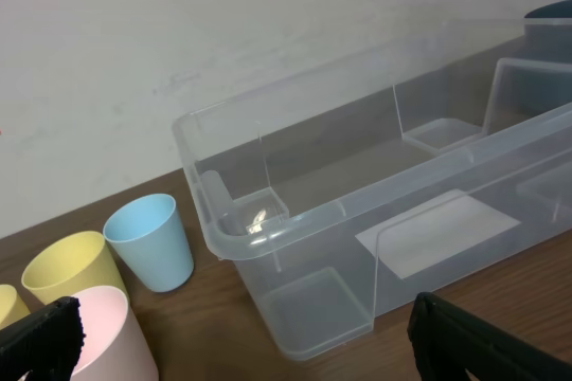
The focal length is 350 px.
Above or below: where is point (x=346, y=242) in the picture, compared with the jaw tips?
Point (x=346, y=242) appears above the jaw tips in the picture.
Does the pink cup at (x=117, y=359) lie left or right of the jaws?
I'd say left.
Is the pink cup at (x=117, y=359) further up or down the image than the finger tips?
In the image, the pink cup at (x=117, y=359) appears further down.
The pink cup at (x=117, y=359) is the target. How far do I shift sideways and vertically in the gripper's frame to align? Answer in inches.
It's 3.1 in left and 4.8 in down in the gripper's frame.
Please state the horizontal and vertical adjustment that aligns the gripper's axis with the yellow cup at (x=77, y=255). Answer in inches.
Go 6.4 in left and 5.5 in down.
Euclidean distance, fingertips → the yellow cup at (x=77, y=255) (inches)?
My estimate: 11.9 in.
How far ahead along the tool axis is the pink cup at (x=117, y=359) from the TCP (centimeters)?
Looks like 7.9 cm.
